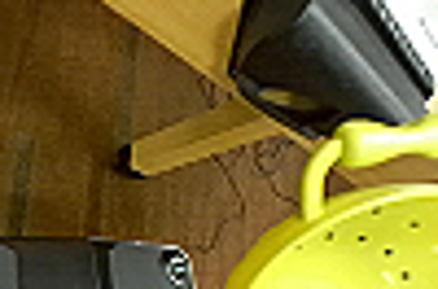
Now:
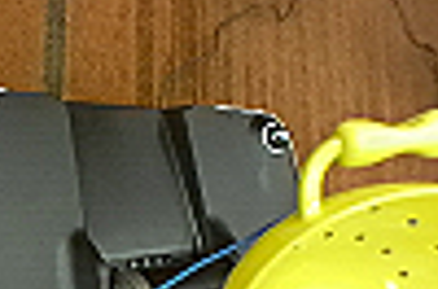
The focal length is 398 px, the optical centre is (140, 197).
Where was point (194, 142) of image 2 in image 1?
[114, 275]
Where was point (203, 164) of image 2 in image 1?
out of view
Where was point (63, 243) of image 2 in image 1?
out of view
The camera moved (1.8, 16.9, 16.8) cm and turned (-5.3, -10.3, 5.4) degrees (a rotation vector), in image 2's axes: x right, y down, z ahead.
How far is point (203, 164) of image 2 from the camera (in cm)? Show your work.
In image 1: out of view, so can't triangulate
Estimated depth ≈ 61.3 cm
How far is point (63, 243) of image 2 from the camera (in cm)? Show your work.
In image 1: out of view, so can't triangulate
Estimated depth ≈ 46.5 cm
